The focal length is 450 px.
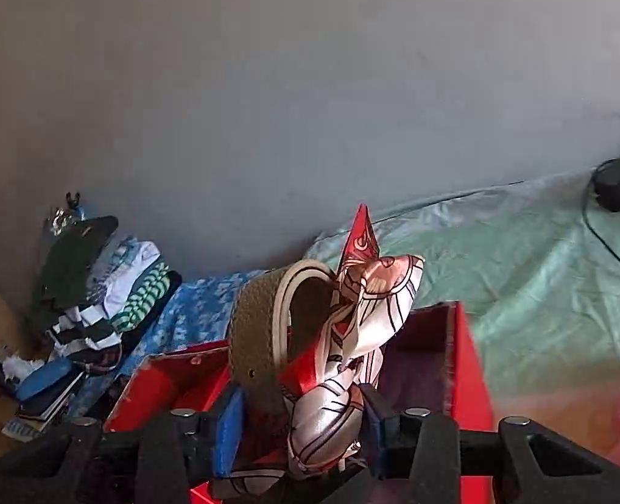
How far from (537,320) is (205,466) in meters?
0.38

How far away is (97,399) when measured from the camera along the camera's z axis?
684 mm

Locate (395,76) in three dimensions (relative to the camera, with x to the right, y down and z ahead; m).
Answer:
(0.112, -0.230, 0.558)

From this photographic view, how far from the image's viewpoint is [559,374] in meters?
0.32

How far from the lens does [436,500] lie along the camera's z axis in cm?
6.1

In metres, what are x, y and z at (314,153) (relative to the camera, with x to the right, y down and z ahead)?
(0.007, -0.148, 0.679)

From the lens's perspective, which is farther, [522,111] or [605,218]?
[522,111]

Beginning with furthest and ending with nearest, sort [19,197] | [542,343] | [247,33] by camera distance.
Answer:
1. [19,197]
2. [247,33]
3. [542,343]

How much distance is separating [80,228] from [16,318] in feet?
2.09

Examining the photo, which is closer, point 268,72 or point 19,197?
point 268,72

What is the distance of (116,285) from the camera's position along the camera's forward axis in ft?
2.48

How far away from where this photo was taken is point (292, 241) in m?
0.80

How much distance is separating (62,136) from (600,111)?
1.00m

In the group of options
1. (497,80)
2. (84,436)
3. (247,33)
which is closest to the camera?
(84,436)

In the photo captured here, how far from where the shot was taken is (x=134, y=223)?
0.96 m

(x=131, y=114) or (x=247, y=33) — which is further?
(x=131, y=114)

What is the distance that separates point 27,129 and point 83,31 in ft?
1.21

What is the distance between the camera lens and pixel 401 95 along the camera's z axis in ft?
1.88

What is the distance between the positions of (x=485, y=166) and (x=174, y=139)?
1.704 feet

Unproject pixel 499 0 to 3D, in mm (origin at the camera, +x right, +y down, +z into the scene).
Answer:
(221, -298, 442)

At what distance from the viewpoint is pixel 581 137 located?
49.5cm

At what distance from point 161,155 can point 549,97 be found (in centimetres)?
65.4

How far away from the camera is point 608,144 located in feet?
1.58
